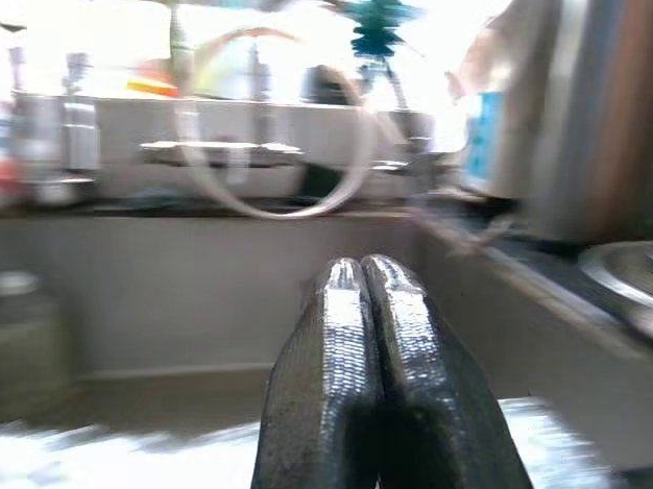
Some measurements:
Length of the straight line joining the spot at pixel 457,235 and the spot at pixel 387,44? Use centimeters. 20.9
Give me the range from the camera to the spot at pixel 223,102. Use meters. 0.543
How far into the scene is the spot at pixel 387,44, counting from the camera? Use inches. 14.9
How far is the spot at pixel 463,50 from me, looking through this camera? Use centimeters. 50.5
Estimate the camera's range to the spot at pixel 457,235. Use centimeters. 45.9
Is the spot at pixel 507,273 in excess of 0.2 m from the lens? Yes
